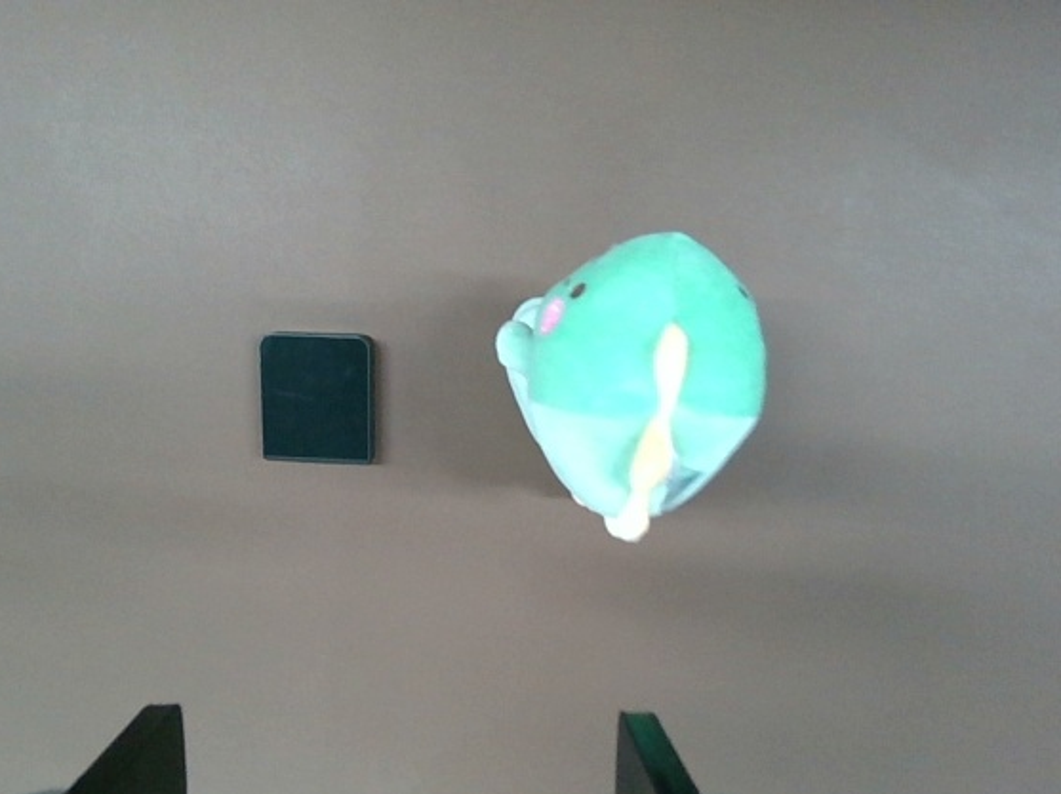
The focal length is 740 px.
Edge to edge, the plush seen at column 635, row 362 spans 0.110m.
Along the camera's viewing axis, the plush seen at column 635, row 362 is 0.297m out.
